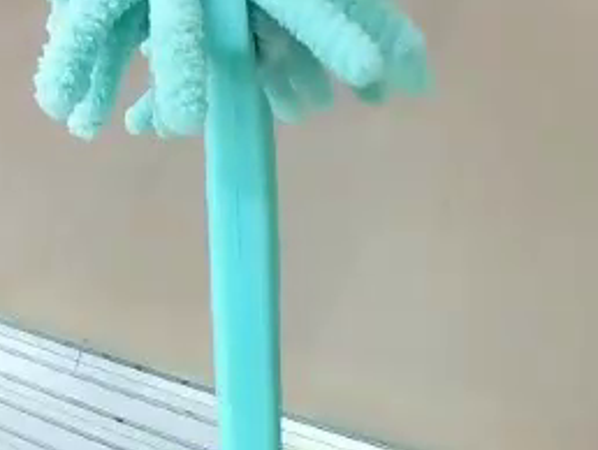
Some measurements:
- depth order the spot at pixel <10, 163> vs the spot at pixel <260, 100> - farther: the spot at pixel <10, 163>
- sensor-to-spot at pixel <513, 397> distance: 58.8 cm
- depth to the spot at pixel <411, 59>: 12.7 cm
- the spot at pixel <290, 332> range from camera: 66.8 cm
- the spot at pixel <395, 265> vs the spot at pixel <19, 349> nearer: the spot at pixel <395, 265>
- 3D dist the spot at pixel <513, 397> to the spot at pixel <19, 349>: 60.2 cm
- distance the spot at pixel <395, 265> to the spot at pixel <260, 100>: 53.5 cm
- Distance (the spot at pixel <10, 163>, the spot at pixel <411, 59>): 77.4 cm
